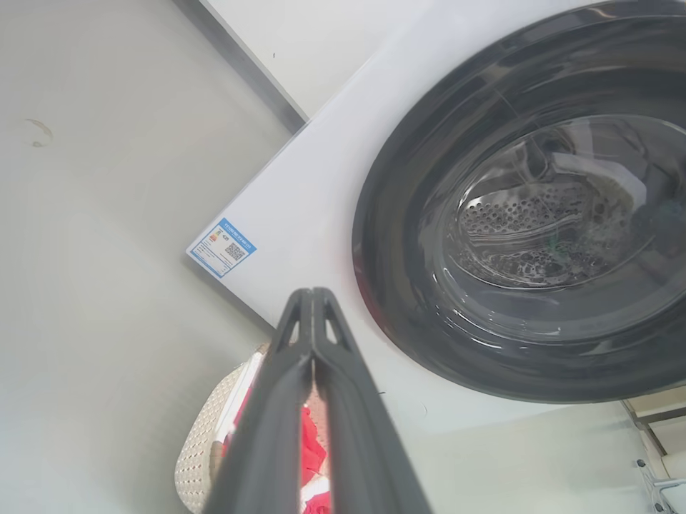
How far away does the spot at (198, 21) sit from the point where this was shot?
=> 0.998 m
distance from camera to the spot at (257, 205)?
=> 0.473 m
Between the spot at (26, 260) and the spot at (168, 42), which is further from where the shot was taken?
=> The spot at (168, 42)
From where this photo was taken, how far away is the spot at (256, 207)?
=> 0.475 m
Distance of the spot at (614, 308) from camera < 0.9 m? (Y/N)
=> Y
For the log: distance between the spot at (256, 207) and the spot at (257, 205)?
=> 0.003 m
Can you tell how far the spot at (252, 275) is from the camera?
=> 0.553 m
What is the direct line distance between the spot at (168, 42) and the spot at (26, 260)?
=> 0.728 m
